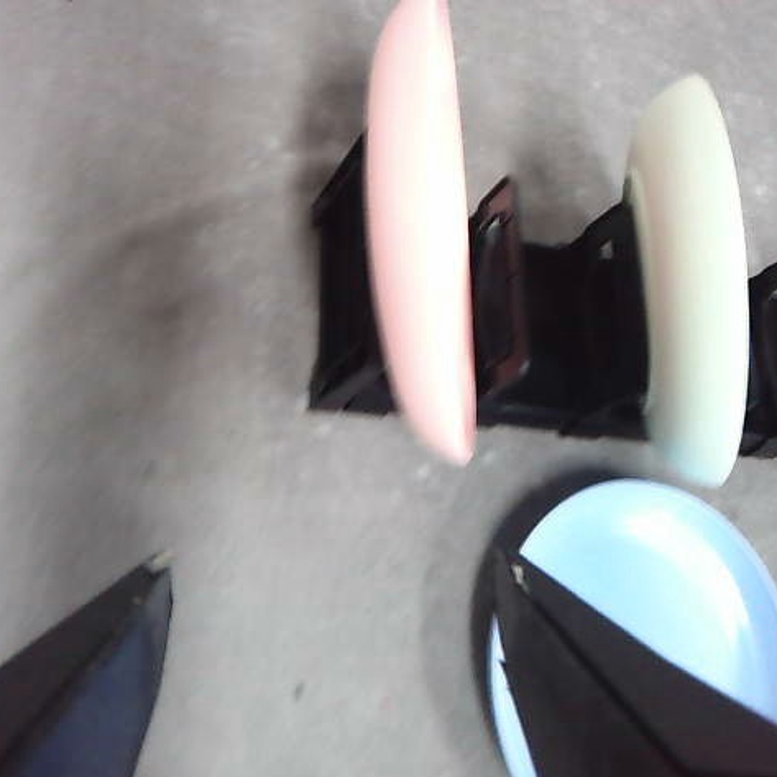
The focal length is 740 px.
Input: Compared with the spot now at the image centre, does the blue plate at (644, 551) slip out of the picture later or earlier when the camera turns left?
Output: earlier
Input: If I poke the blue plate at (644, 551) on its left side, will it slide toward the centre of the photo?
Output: no
